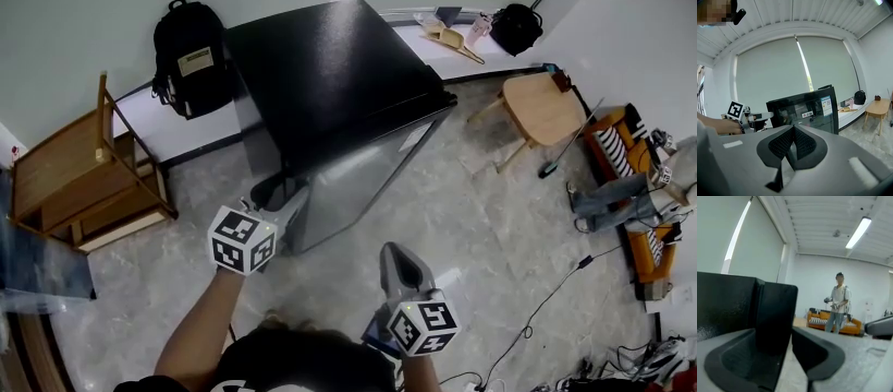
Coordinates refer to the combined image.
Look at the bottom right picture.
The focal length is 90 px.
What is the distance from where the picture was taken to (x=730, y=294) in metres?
0.088

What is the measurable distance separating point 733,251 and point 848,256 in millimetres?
3828

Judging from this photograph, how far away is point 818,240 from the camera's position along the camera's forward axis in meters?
2.788

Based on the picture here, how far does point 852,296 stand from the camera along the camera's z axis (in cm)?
335.5

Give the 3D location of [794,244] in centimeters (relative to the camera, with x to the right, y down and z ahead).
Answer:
(5.6, -175.3, 295.1)

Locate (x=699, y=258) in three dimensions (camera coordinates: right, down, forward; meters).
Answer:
(-0.846, -0.313, 0.471)

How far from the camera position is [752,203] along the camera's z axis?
2.897 feet

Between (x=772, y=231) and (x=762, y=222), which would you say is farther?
(x=772, y=231)

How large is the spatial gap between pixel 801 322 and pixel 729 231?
2.147 m

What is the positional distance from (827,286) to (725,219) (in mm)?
3517

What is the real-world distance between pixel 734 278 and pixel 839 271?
153.67 inches

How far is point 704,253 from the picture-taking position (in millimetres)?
500

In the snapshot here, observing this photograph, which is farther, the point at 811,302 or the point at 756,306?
the point at 811,302

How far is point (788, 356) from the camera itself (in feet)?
4.100

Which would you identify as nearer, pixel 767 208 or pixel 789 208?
pixel 767 208

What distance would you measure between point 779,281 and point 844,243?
8.307 feet

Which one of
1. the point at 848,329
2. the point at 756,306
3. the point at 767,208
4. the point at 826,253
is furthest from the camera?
the point at 826,253

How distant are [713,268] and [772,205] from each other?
1.664m

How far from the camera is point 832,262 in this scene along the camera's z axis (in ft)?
11.352

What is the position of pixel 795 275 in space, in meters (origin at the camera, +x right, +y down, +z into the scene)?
(0.049, -0.712, 3.542)

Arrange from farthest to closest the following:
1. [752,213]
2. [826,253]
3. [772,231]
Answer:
[826,253] > [772,231] > [752,213]

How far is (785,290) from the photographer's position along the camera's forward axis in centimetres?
11.0

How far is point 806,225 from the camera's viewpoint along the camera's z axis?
2096mm
